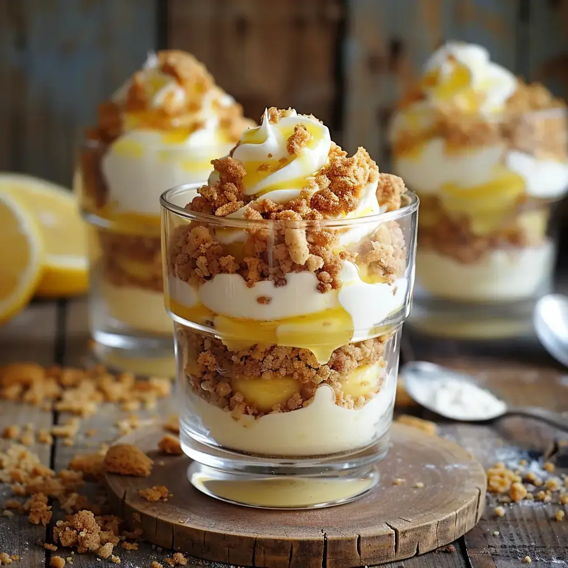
the glass cup near (285, 349) depth (from camera) - 0.450 m.
the blurred background dessert cup near (133, 184) depth (from camera) - 0.602 m.
the brown crumb near (127, 461) depth (from camera) - 0.492 m.
